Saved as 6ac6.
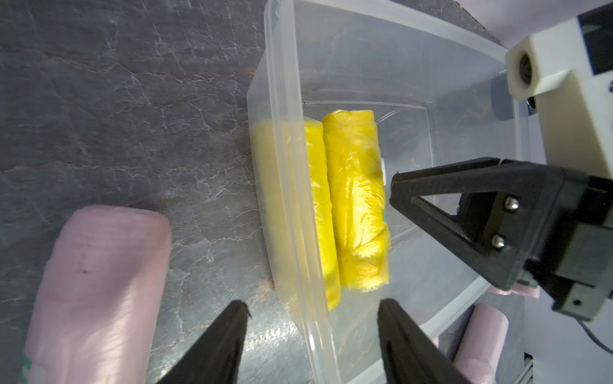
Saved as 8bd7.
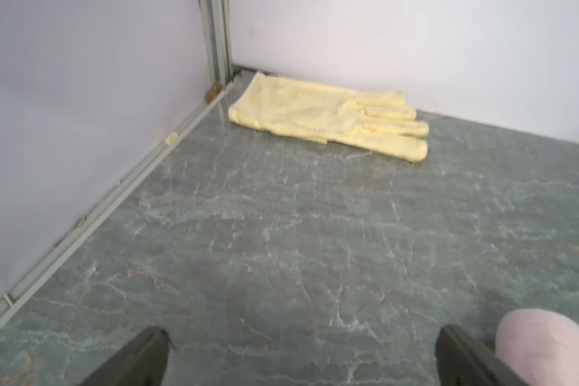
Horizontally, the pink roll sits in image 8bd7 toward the right.
